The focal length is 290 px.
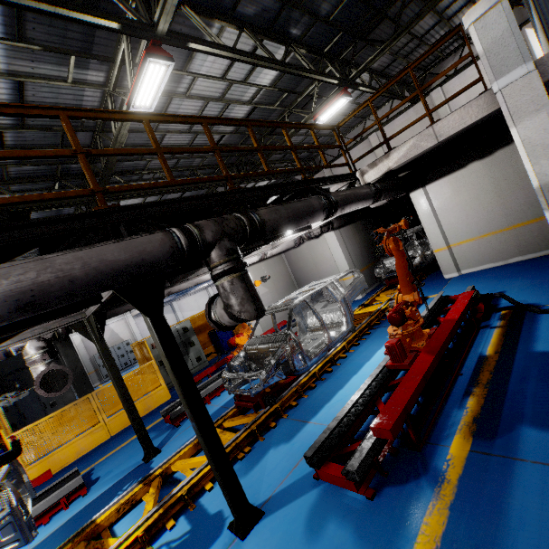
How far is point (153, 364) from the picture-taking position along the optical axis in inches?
406

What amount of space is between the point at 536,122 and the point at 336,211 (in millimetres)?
3525

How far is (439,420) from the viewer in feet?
12.6

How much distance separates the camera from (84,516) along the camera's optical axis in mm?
5340

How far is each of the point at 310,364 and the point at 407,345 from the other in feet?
6.89

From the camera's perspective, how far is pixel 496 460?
2963 millimetres

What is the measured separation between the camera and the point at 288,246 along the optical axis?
11.3 metres

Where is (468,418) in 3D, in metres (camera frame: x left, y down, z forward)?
(-2.50, 1.84, 3.66)

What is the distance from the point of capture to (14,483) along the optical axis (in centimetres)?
445

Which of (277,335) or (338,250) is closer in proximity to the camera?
(277,335)

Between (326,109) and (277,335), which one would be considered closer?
(277,335)

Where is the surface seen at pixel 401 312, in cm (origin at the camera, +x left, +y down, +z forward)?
(-219, 66, 495)

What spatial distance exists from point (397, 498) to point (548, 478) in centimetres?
138

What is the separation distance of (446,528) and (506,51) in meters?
6.73

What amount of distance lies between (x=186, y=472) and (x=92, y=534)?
1484 mm

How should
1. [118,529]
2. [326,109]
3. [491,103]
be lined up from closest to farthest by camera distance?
1. [118,529]
2. [491,103]
3. [326,109]

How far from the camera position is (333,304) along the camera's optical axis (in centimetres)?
907

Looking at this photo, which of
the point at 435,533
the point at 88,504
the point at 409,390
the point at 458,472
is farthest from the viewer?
the point at 88,504

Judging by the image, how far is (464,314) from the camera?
5.36m

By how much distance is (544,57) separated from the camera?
15.3 feet

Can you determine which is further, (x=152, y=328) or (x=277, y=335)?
(x=277, y=335)

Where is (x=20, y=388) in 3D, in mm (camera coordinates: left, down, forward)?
(11106, 4994, 12923)

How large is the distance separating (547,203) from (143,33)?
26.7 ft
